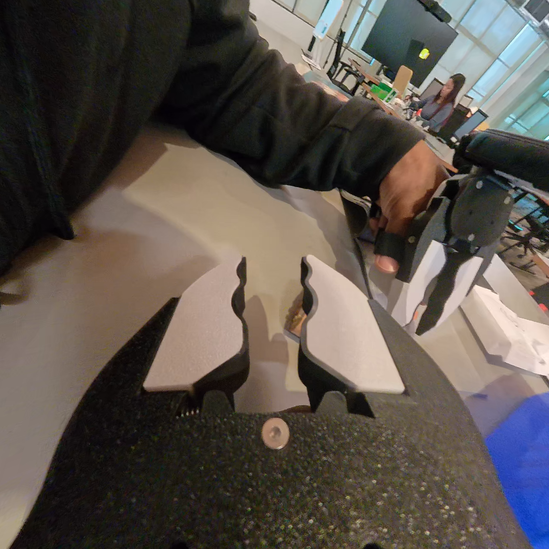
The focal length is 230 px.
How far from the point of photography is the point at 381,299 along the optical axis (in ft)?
0.876

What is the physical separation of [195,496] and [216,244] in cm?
19.7

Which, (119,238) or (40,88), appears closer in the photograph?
(40,88)

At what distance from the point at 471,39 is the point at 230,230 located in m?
7.571

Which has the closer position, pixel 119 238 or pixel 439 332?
pixel 119 238

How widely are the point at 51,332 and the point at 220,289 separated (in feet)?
0.371

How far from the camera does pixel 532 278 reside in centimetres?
326.9

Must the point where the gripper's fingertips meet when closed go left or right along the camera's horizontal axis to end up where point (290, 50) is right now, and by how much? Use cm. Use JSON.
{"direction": "right", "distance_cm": 12.2}

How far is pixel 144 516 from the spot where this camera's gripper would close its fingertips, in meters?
0.119

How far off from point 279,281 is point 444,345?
8.29 inches

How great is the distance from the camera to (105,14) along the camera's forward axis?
11.9 centimetres

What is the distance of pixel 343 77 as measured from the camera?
3.894 meters

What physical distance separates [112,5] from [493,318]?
445mm

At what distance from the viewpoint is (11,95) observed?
0.326 ft

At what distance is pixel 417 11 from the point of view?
3586mm

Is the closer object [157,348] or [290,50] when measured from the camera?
[157,348]

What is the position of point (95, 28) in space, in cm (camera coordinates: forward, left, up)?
(11.6, 9.0, 12.4)

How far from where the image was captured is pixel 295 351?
0.615 ft

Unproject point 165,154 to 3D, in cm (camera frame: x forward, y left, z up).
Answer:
(27.1, 12.7, 14.1)

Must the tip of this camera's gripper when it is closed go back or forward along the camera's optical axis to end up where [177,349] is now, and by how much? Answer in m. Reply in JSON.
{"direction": "back", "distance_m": 0.072}

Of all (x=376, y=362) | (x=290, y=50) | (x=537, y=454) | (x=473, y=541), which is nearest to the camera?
(x=473, y=541)

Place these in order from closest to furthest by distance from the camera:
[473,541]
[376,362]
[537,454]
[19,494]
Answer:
1. [473,541]
2. [376,362]
3. [19,494]
4. [537,454]

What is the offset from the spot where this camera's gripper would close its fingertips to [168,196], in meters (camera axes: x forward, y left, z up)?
(0.088, 0.107, 0.069)

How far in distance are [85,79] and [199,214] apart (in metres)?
0.122

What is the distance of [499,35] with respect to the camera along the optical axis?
4.523 m

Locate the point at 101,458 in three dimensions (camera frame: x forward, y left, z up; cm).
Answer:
(4.9, 3.6, -3.9)

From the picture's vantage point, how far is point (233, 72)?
0.246m
